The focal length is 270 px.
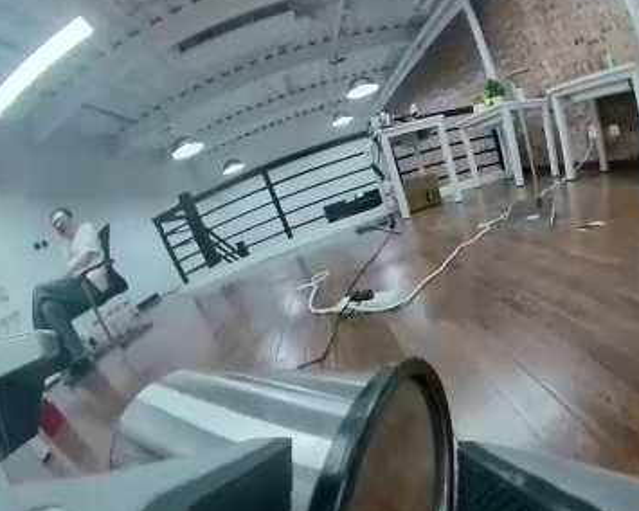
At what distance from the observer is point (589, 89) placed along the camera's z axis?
1.23 meters

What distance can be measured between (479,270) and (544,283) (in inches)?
8.89

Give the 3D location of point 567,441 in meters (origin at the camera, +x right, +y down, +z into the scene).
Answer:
(0.300, 0.221, 0.195)

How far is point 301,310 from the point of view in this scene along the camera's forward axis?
3.390ft

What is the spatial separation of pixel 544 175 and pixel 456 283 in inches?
98.13

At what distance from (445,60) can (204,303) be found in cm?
461.7

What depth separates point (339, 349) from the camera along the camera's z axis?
648mm

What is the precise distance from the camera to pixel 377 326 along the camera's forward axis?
2.232ft

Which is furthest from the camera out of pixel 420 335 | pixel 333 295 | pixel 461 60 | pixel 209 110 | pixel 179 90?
pixel 209 110

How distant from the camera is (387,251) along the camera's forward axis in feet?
4.65

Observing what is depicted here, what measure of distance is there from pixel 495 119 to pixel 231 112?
16.947 ft

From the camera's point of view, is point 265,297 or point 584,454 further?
point 265,297

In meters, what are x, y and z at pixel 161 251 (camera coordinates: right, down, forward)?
(-2.809, -0.148, 4.687)

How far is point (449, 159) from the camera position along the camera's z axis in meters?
2.10

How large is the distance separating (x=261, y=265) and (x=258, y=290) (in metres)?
1.07

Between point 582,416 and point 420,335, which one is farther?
point 420,335

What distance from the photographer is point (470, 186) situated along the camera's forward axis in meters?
2.87

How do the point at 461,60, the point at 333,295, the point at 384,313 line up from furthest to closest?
1. the point at 461,60
2. the point at 333,295
3. the point at 384,313

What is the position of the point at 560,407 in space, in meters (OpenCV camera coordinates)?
(0.329, 0.201, 0.243)

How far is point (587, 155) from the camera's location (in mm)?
1798

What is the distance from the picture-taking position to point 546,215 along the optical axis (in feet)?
3.31

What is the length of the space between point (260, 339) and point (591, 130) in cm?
311.3

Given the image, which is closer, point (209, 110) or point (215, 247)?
point (215, 247)
